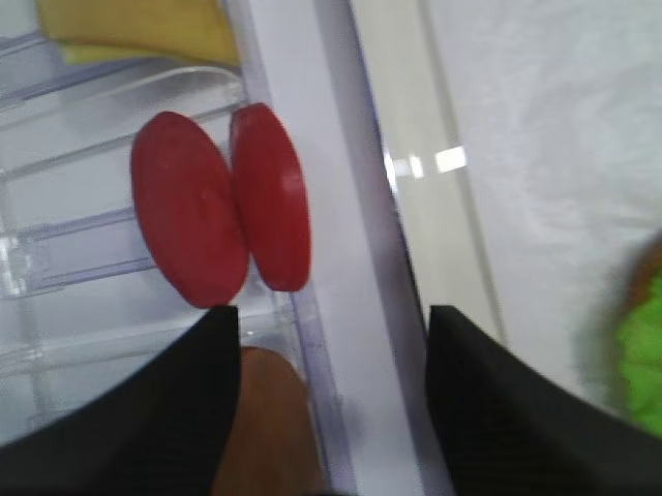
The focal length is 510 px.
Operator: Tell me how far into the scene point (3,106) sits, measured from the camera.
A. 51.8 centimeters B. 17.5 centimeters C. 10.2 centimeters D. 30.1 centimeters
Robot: D.
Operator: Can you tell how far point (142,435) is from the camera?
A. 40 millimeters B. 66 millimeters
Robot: B.
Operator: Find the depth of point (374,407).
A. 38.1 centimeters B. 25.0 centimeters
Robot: B.
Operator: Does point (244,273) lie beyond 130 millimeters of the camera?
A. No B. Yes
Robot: B.
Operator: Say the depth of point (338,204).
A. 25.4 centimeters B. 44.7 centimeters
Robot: A.
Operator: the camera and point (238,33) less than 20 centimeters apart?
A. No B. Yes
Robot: A.
